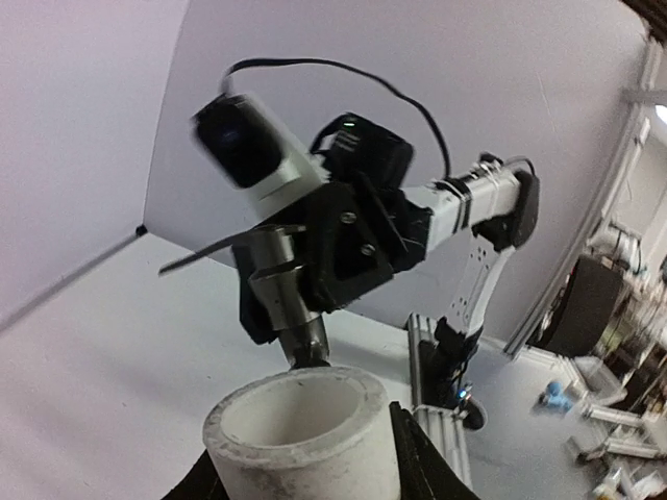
(1) What depth does the camera see the spot at (357, 429) at, in cm?
Solution: 6.0
(2) The spot at (155, 218) — depth, in cm?
Solution: 86.9
(3) I'm trying to tell which is farther from the camera, the spot at (413, 61) or the spot at (144, 481).
Solution: spot at (413, 61)
(4) How far does the camera sit from the spot at (586, 50), in cm?
Solution: 55.3
(5) If I'm looking through this camera, how far away is the spot at (95, 457), in cm?
Solution: 32.9
(6) Find the distance between the spot at (357, 429) and the spot at (95, 457). [cm]
Solution: 46.7
(7) Can you estimate how far the spot at (586, 50) is from the spot at (155, 218), in cm?
Solution: 113.0
